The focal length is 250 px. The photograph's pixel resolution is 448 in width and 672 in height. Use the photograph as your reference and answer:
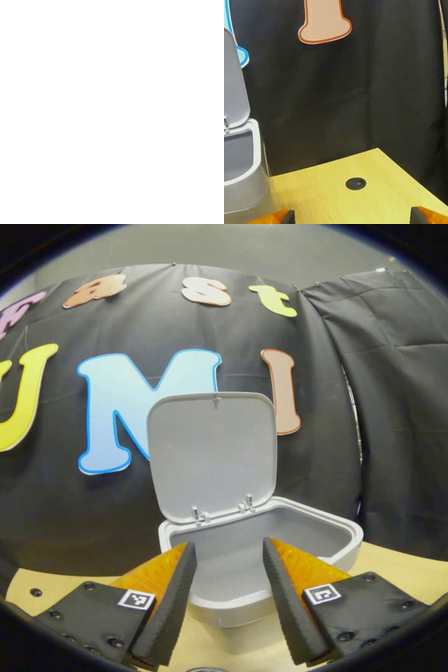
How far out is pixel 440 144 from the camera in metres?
0.75

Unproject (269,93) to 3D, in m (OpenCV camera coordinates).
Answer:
(-0.165, -0.052, 0.574)

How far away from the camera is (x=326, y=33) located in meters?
0.58

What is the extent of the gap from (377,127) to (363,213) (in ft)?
1.08

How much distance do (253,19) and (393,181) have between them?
578 millimetres

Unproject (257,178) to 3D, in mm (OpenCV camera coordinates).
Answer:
(-89, 85, 250)

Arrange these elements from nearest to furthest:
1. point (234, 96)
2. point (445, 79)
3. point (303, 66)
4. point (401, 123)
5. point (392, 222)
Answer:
point (234, 96), point (392, 222), point (303, 66), point (445, 79), point (401, 123)

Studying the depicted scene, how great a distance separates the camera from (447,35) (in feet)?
1.94

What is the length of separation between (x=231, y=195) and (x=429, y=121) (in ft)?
2.06

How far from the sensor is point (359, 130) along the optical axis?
73.4 centimetres

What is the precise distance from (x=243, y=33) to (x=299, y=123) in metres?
0.31

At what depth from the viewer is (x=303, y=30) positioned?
0.55 meters

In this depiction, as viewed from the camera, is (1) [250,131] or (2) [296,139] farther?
(2) [296,139]

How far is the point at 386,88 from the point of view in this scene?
2.300 ft

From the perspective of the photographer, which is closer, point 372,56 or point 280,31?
point 280,31

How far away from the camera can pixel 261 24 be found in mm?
508

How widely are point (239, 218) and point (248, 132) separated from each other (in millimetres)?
177

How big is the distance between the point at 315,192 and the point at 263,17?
511 mm

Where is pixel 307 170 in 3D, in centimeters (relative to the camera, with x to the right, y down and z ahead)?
(-8.7, 20.0, 70.2)

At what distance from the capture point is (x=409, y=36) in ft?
2.06

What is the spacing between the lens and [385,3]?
0.60 meters

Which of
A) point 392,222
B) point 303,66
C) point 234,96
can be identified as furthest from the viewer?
point 303,66

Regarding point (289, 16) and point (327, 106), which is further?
point (327, 106)
